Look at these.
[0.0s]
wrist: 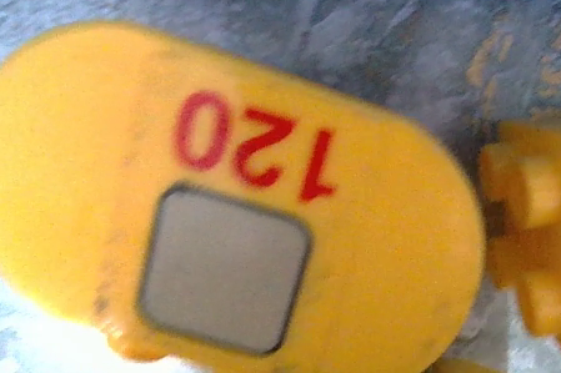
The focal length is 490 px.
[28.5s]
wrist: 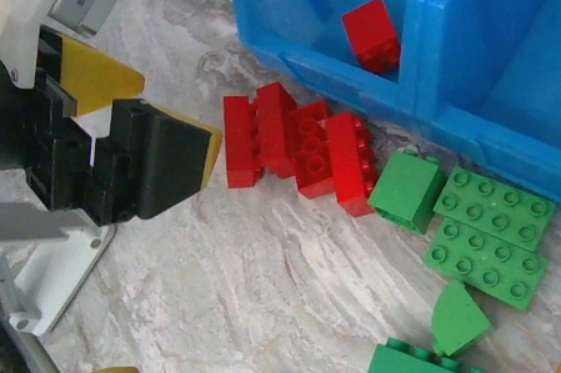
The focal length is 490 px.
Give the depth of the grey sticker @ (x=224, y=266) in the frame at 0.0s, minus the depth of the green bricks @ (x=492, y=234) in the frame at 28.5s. -9 inches
